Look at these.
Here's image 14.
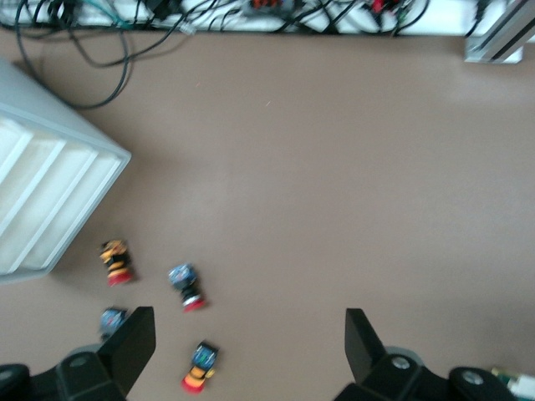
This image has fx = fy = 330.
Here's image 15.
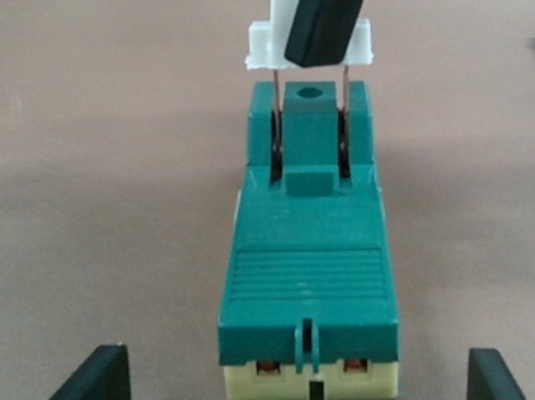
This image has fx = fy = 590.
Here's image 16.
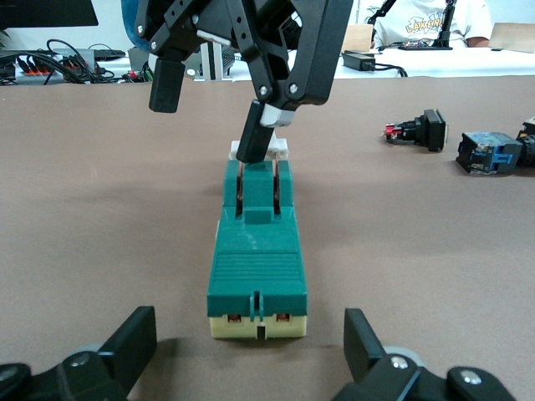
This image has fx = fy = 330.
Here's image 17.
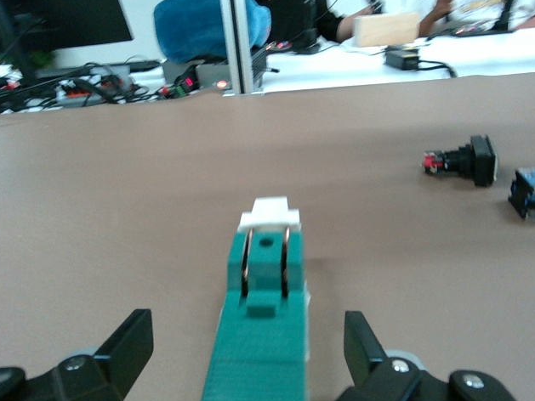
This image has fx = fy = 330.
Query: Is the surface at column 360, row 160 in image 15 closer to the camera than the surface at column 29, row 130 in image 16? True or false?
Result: True
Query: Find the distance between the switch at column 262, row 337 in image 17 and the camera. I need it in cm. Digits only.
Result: 15.6
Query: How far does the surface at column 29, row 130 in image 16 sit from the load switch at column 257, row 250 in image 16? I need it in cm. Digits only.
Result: 42.1
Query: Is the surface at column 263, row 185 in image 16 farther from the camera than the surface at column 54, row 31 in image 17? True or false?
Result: False
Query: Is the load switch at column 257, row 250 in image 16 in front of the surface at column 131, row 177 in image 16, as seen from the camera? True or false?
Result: True
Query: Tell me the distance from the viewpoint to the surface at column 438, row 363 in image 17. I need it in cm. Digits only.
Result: 16.8
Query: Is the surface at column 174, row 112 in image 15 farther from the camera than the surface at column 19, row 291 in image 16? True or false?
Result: True
